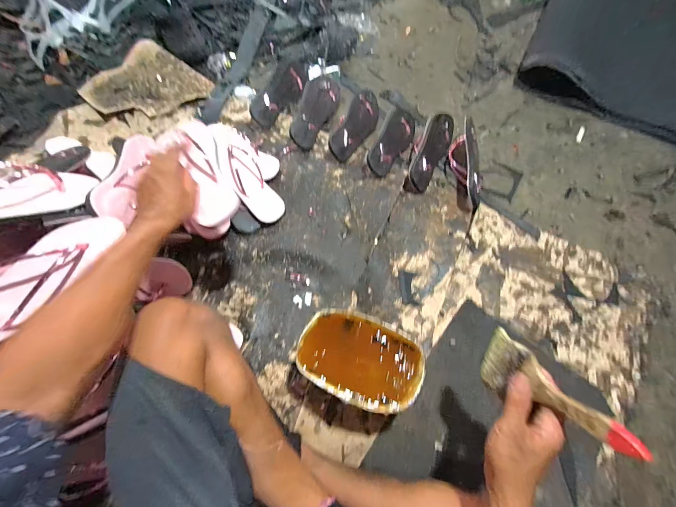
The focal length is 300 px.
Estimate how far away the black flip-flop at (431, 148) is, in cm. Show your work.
Edge pixels: (447, 113), (412, 193)
Real size ≈ 21.8 cm
Size in pixels = sqrt((447 - 412)^2 + (193 - 113)^2) = 87 px
Depth = focal length * real size / size in pixels = 300 * 21.8 / 87 = 75.2 cm
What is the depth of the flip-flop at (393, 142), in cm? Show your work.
Edge pixels: (409, 112), (374, 175)
Real size ≈ 18.1 cm
Size in pixels = sqrt((409 - 374)^2 + (175 - 112)^2) = 72 px
Depth = focal length * real size / size in pixels = 300 * 18.1 / 72 = 75.4 cm
